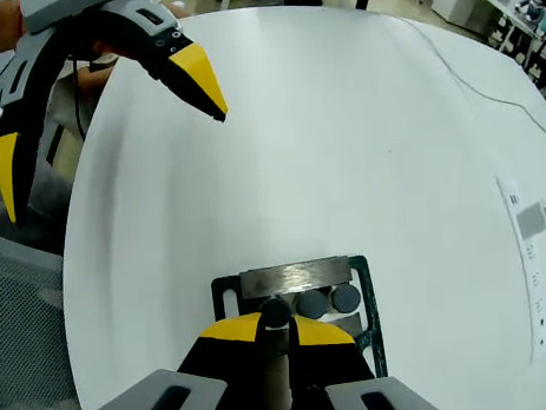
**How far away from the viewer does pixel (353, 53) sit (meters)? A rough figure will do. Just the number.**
0.34

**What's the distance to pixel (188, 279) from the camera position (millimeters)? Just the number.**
208

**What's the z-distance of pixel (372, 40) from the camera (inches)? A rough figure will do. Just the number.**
14

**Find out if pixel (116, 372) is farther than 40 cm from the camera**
No.

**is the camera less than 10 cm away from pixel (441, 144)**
No.

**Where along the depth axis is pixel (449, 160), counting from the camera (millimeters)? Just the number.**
263

